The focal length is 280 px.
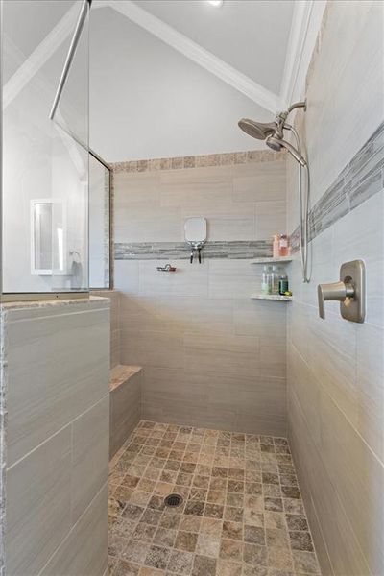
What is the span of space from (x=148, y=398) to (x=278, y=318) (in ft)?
4.11

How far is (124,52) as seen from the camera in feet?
7.22

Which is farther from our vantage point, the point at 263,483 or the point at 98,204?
the point at 98,204

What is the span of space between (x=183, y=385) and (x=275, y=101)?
7.40 feet

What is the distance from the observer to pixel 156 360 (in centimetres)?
230

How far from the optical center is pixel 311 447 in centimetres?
128

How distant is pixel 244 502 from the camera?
1.44 metres

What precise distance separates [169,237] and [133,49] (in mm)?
1490

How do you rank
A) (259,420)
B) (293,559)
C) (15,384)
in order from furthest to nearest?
(259,420) > (293,559) > (15,384)

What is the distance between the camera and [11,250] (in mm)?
685

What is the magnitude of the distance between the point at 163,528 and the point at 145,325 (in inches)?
52.4

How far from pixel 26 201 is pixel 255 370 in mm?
1825

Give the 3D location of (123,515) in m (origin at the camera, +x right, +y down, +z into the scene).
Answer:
(-0.33, 1.11, 1.36)

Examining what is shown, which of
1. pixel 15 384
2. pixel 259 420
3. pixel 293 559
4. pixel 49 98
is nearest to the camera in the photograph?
pixel 15 384

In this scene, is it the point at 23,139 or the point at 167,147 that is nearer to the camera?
the point at 23,139

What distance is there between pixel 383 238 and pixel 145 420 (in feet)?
7.37

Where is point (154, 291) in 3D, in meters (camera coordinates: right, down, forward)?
(-0.31, 0.03, 2.30)

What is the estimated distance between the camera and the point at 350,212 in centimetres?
81

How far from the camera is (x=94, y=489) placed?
32.4 inches

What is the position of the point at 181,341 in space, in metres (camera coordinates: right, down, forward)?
(-0.08, 0.43, 2.25)

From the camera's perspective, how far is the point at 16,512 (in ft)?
1.76

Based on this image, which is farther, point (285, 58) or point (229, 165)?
point (229, 165)

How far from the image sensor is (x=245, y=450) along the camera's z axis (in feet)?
6.27
